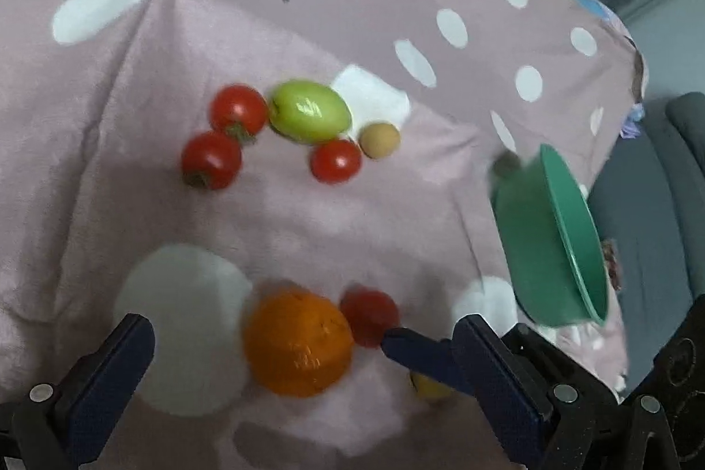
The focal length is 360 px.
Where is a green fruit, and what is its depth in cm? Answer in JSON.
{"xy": [309, 112], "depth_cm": 19.4}
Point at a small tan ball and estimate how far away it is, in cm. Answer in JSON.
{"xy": [380, 140], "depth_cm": 23.7}
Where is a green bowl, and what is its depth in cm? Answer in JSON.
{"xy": [554, 237], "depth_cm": 24.5}
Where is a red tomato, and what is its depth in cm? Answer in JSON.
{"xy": [369, 317], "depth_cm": 16.5}
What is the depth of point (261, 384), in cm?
14.1
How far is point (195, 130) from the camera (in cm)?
17.3
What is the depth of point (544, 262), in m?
0.256
